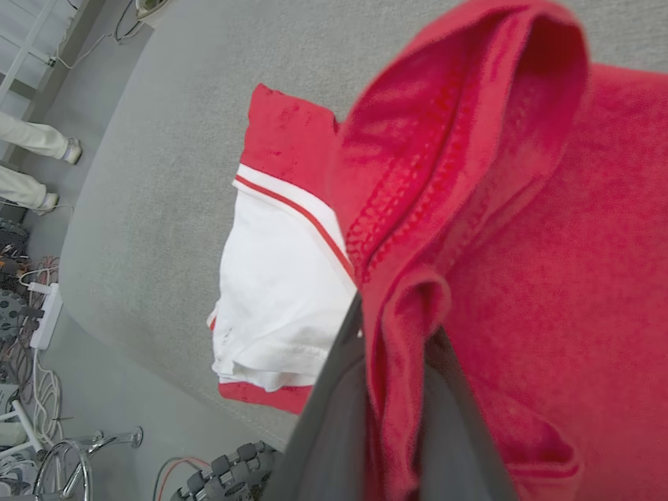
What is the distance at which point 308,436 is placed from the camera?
6.4cm

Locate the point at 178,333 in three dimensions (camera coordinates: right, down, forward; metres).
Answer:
(-0.126, 0.068, 0.330)

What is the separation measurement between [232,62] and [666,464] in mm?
413

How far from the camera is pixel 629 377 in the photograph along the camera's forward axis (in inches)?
4.90

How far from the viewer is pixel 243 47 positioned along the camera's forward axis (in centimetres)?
37.1

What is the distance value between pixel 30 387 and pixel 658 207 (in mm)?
2503

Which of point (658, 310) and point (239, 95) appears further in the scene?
point (239, 95)

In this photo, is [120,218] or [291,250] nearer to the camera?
[291,250]

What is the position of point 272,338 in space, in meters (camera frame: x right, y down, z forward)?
(-0.032, 0.046, 0.207)

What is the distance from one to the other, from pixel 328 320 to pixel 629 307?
0.128m

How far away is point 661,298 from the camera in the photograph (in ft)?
0.407

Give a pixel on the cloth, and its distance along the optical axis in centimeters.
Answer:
[583,229], 14.3 centimeters

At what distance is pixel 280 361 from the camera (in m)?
0.202

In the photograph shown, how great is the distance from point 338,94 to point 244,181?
87 millimetres

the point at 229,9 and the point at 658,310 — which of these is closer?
the point at 658,310

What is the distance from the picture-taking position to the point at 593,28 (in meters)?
0.167

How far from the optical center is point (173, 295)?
0.345 meters

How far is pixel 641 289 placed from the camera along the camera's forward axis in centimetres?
12.8
